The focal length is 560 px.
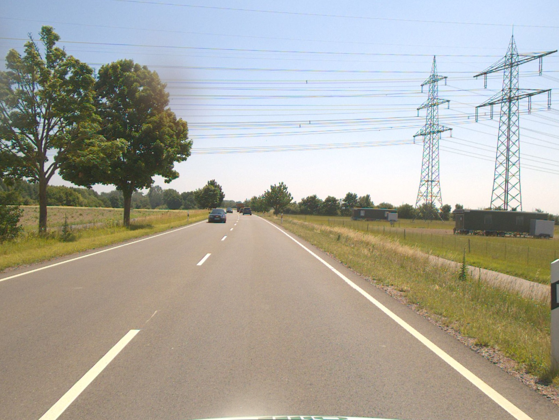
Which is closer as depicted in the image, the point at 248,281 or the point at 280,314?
the point at 280,314

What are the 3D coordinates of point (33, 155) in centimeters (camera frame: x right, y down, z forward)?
(-1071, -227, 2444)

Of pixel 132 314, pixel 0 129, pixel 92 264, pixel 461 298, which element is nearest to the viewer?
pixel 132 314

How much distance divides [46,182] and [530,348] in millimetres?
21846

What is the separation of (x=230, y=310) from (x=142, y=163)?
95.4ft

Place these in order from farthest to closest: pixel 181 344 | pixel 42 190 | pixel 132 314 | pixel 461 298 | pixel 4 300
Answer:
pixel 42 190 → pixel 461 298 → pixel 4 300 → pixel 132 314 → pixel 181 344

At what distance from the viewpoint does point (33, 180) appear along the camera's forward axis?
2420 cm

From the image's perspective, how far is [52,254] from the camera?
55.2ft

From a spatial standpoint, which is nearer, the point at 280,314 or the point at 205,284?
the point at 280,314

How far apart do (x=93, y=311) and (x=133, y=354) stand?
8.34ft

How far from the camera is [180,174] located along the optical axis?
41.8 metres

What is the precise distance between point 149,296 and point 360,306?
11.7 ft

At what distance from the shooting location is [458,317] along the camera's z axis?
855cm

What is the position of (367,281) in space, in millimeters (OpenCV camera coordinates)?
(1899, 1459, 12178)

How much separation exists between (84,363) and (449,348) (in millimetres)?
3916

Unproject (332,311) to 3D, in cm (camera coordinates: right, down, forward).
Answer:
(80, 145, 849)

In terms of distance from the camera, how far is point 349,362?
567cm

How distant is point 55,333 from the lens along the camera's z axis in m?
6.79

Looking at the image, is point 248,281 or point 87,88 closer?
point 248,281

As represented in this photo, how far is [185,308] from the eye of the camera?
28.0 ft

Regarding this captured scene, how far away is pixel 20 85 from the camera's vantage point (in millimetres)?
23342

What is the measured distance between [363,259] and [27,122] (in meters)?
14.0

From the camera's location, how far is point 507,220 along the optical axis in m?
79.1
